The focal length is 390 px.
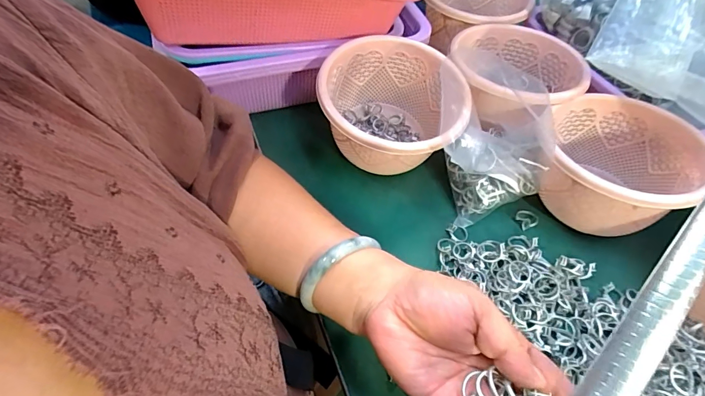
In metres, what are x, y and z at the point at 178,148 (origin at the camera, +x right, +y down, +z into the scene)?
(-0.111, -0.032, 0.252)

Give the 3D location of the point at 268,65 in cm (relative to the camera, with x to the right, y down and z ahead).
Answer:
(-8.5, -13.4, 39.8)

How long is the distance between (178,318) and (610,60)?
0.409 meters

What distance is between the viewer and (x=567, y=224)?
39.6 cm

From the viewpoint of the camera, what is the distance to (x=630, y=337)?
0.160m

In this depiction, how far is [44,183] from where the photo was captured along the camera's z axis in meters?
0.148

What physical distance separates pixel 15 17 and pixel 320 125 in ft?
1.034

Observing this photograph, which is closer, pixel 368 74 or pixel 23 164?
pixel 23 164

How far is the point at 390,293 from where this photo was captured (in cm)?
24.2

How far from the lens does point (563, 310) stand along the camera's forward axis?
13.47 inches

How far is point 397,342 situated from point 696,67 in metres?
0.360

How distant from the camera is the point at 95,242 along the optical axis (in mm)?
155

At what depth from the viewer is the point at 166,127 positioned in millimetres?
241

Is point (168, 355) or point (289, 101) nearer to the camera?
point (168, 355)

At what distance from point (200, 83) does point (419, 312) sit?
218mm

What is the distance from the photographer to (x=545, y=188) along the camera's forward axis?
1.276 ft

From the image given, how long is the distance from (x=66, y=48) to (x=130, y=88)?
0.039m

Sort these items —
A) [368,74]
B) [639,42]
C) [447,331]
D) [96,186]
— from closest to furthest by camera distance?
[96,186] → [447,331] → [639,42] → [368,74]

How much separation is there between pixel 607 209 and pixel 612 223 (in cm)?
1.8

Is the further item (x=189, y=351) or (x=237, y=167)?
(x=237, y=167)

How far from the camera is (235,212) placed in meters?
0.280

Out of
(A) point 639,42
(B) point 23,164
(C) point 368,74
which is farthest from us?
(C) point 368,74

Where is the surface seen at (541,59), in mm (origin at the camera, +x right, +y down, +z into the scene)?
(232, -170, 483)
